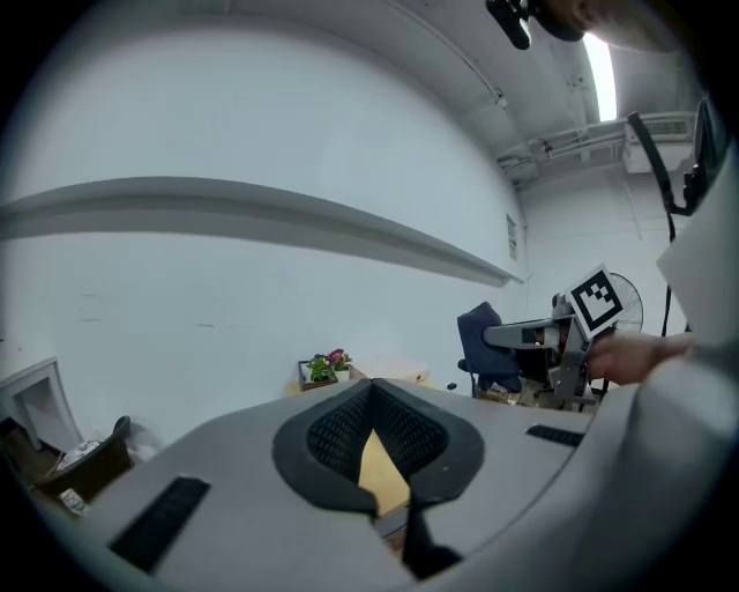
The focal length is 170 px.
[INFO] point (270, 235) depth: 635 mm
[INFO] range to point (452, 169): 1064 mm
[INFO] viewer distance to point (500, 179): 1730 mm
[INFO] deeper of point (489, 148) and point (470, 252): Point (489, 148)
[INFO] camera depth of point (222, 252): 539 mm
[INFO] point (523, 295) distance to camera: 2126 mm
